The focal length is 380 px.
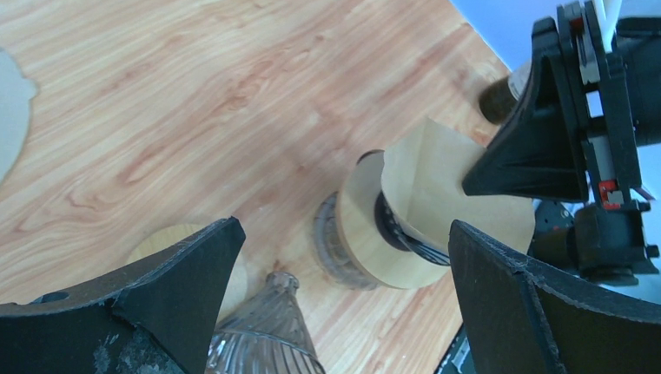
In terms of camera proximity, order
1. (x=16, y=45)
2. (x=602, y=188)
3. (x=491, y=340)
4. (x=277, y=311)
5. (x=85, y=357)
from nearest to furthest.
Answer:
1. (x=85, y=357)
2. (x=491, y=340)
3. (x=602, y=188)
4. (x=277, y=311)
5. (x=16, y=45)

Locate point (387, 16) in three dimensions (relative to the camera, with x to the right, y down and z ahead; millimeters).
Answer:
(83, -247, 537)

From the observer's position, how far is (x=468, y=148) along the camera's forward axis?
26.3 centimetres

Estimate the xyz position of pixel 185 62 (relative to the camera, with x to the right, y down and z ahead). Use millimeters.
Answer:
(-153, -132, 400)

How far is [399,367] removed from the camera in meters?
0.392

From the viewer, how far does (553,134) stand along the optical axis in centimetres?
20.9

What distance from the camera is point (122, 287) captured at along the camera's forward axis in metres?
0.082

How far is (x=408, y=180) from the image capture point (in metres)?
0.267

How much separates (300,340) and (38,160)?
26.7 cm

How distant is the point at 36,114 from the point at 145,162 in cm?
9.6

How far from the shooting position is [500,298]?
99 millimetres

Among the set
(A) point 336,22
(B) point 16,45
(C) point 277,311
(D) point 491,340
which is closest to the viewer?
(D) point 491,340

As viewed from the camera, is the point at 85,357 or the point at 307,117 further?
the point at 307,117

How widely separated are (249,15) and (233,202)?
23.2 cm

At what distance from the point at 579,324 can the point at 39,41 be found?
0.454 m

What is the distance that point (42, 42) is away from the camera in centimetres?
35.2

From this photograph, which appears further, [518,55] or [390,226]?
[518,55]

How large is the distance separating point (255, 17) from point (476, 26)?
1.352 feet

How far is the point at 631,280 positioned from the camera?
378 millimetres

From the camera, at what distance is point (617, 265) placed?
37.7 cm

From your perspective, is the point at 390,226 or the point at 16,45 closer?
the point at 390,226

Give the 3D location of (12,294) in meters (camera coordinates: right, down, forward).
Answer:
(-0.242, 0.082, 0.293)

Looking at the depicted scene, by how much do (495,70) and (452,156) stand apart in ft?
1.352
